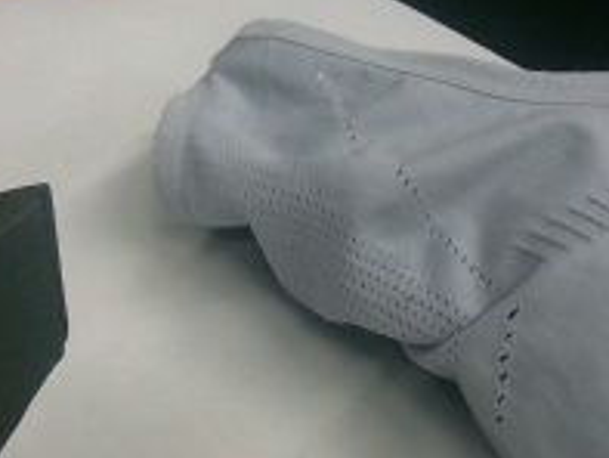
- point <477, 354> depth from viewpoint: 21.4cm
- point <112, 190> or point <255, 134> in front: point <255, 134>
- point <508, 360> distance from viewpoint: 21.0cm
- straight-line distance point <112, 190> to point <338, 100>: 11.3cm
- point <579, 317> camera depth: 20.3cm
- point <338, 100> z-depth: 24.7cm
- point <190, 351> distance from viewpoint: 24.7cm
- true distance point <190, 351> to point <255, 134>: 8.3cm
